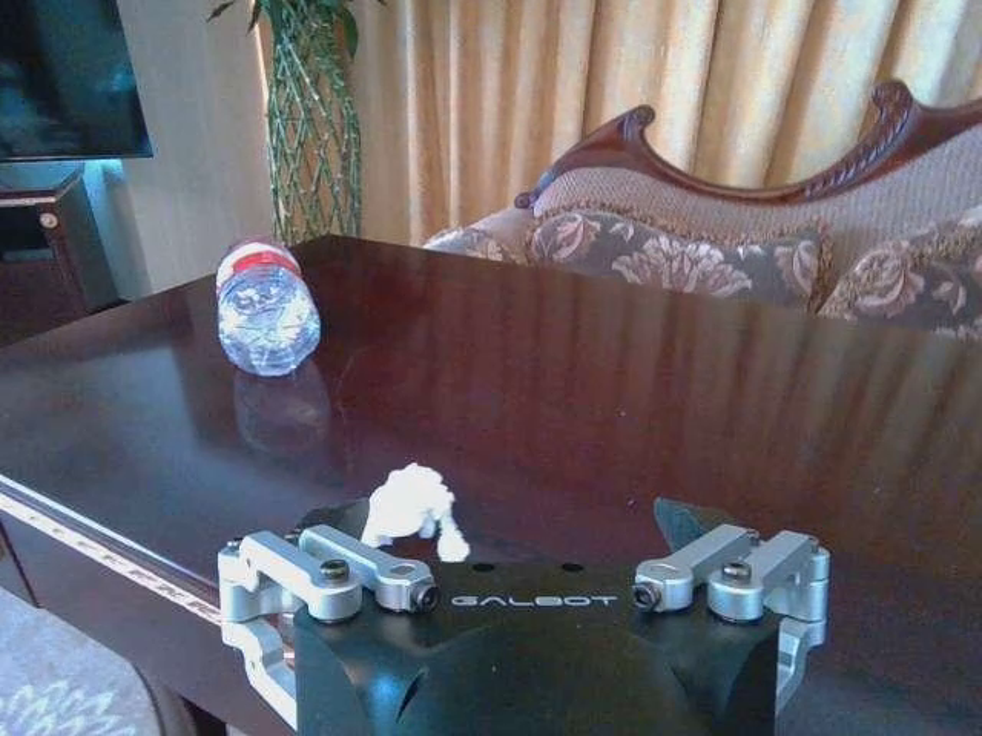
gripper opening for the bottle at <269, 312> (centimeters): 6.4
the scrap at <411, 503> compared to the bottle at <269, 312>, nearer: scrap
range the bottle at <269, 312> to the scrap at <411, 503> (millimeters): 203
